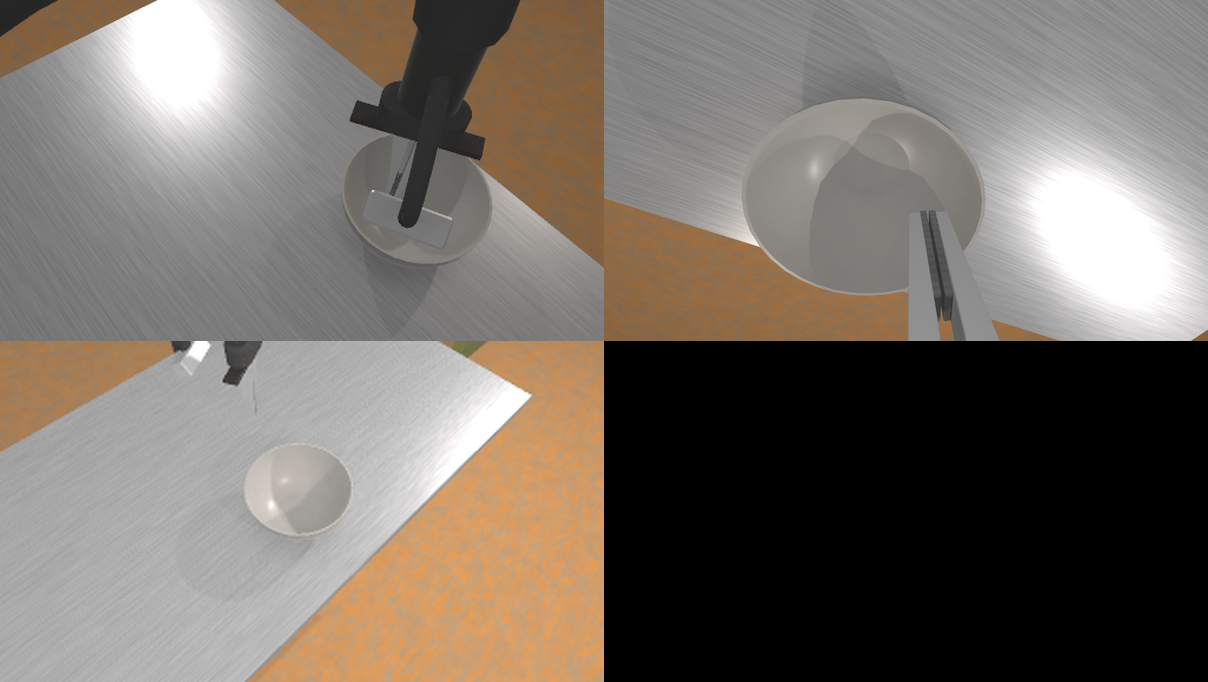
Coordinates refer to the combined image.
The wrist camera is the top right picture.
forward end effector travel left to the bowl seen at (858, 190): 19.1 cm
the bowl seen at (858, 190) sideways distance from gripper: 4.6 cm left
